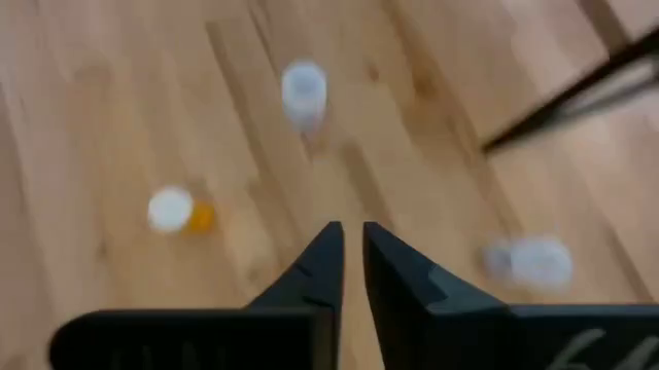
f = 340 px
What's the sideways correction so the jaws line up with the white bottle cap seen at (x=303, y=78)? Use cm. 2.9 centimeters left
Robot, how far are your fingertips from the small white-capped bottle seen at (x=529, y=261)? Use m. approximately 0.172 meters
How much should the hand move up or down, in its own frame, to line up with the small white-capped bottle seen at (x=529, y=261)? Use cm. 7.1 centimeters down
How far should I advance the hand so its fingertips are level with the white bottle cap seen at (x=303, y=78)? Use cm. approximately 14.8 centimeters
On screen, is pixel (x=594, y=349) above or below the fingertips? below
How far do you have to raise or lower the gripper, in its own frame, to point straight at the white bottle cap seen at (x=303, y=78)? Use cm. 4.3 centimeters up
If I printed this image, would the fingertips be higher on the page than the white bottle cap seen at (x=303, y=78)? no
